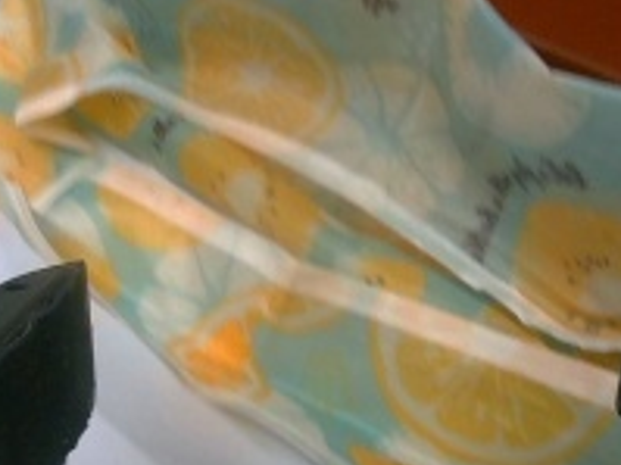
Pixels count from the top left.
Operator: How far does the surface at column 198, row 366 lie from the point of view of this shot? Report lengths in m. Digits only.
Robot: 0.149
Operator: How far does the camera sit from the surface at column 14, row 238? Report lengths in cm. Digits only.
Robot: 18.8
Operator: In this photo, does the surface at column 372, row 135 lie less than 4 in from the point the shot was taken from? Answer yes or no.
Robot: No
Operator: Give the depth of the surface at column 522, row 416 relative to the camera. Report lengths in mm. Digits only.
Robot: 140
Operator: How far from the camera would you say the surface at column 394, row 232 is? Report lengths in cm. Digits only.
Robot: 16.3
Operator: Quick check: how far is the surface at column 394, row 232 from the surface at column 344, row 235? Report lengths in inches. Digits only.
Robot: 0.5
